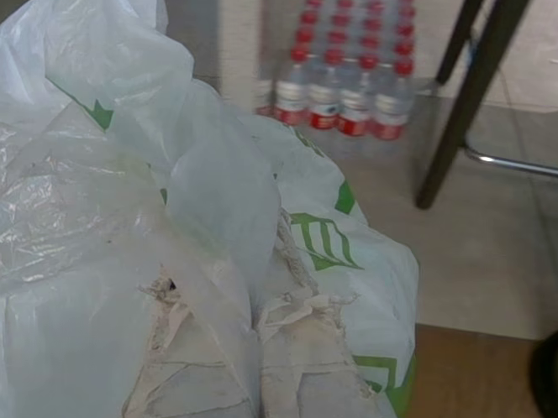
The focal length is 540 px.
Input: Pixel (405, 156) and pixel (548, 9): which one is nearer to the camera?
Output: Pixel (405, 156)
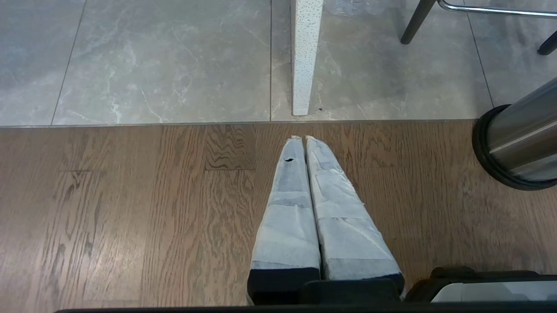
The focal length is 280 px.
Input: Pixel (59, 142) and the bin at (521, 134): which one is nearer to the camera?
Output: The bin at (521, 134)
